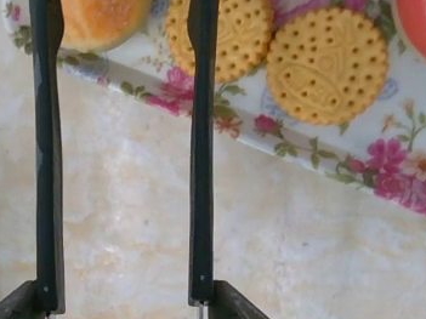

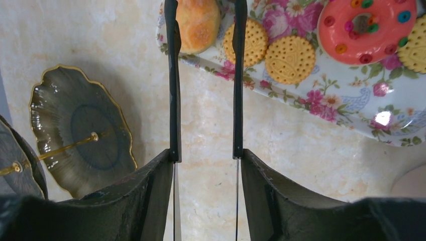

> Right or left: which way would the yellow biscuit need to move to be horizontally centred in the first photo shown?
left
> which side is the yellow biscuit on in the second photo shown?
right
